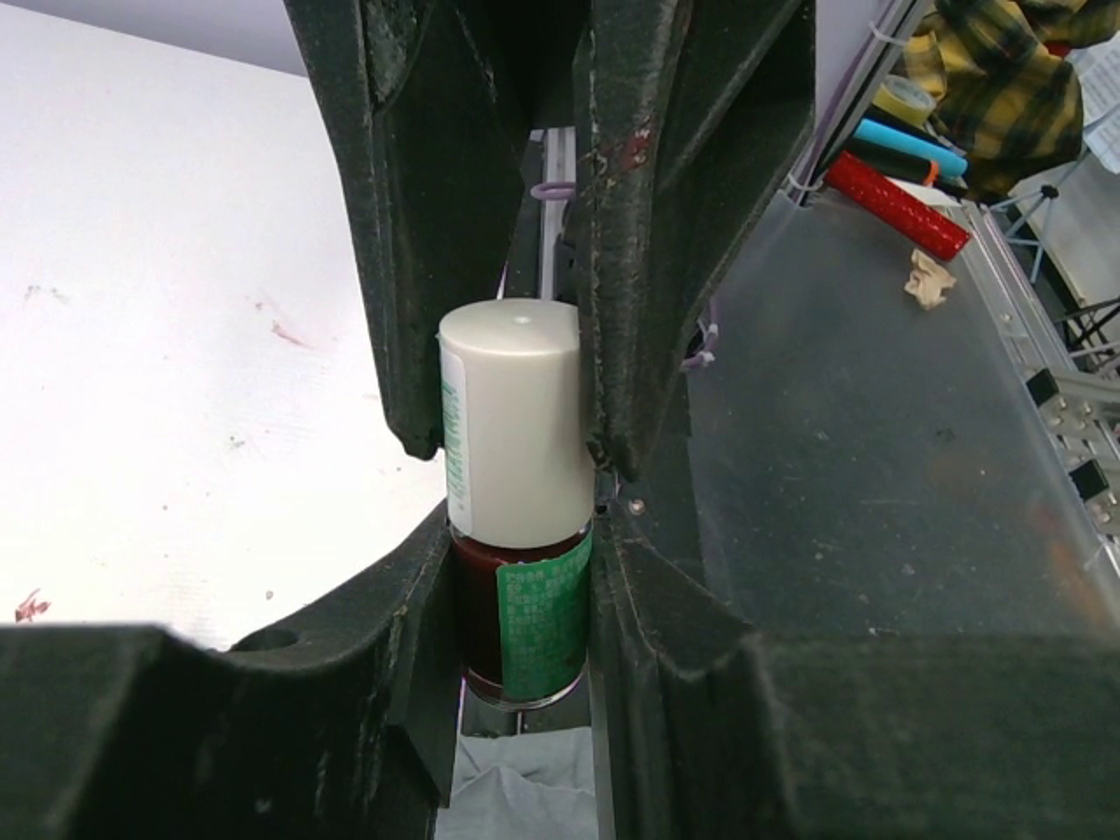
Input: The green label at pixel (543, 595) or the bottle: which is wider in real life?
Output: bottle
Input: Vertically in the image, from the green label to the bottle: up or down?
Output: up
